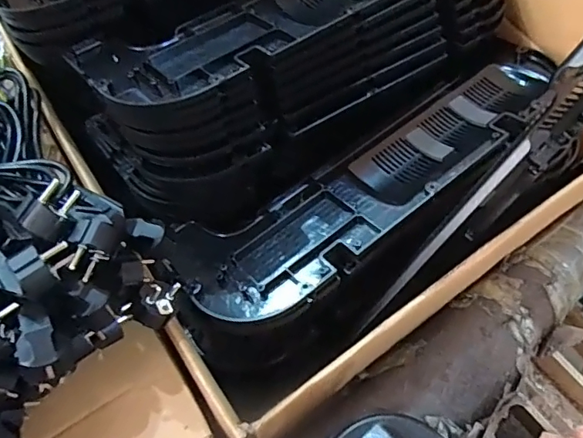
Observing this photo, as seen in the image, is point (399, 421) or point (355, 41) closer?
point (399, 421)

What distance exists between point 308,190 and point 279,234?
5.9cm

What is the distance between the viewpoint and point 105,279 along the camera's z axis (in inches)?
16.12

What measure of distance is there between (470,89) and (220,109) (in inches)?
12.12

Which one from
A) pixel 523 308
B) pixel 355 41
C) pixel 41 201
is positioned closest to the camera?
pixel 41 201

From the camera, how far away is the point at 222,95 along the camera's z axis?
17.71 inches

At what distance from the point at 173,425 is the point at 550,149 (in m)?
0.410

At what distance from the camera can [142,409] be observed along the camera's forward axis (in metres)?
0.441

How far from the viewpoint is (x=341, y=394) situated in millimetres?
550

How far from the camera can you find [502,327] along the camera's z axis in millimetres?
553

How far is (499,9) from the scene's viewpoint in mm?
593

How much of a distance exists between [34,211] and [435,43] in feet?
1.424

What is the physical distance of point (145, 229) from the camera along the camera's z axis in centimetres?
44.5

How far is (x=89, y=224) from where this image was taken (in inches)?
14.44

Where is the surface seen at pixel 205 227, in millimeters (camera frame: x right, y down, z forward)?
(-94, 10, 552)

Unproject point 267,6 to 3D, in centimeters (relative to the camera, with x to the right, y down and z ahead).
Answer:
(-2.4, -22.0, 52.6)

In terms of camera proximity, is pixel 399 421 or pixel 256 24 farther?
pixel 256 24

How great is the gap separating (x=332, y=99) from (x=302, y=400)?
0.965 ft

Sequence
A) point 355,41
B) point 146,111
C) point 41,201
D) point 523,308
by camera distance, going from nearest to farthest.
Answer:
point 41,201, point 146,111, point 355,41, point 523,308

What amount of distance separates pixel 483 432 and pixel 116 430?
0.355 meters

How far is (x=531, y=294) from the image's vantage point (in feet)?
1.878

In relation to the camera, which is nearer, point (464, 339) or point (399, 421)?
point (399, 421)

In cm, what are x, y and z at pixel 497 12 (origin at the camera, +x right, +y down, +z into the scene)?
(24.0, -24.0, 59.1)
